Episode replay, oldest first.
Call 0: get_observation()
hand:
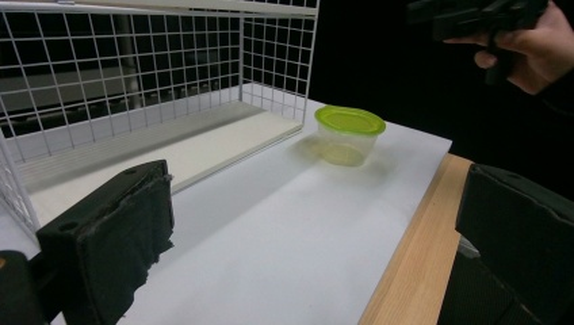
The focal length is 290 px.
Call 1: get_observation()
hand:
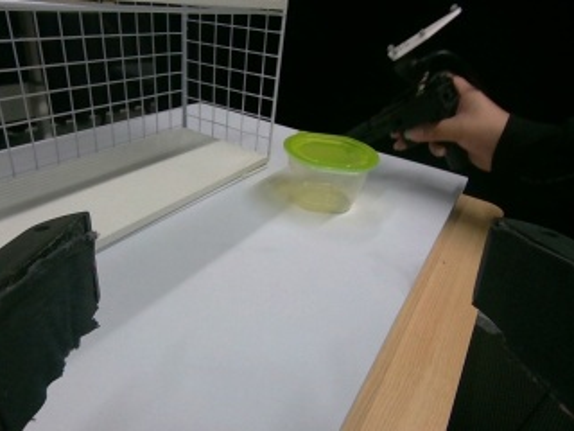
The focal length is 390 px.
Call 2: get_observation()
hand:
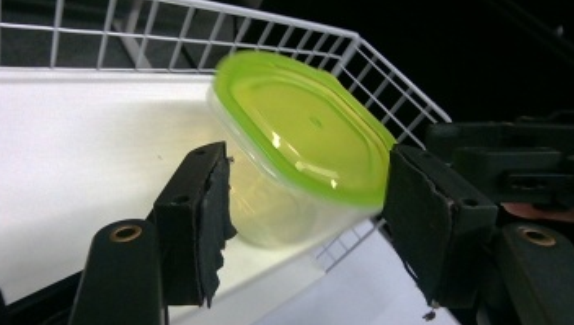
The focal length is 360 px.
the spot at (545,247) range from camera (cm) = 6.6
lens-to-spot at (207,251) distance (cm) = 8.3
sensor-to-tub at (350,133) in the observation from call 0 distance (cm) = 39.2
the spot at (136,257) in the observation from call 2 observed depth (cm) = 6.2
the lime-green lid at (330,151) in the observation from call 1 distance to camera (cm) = 44.8
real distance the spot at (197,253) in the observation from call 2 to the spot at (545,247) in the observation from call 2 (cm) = 6.8
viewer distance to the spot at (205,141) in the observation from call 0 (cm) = 42.7
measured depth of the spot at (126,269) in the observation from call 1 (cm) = 30.5
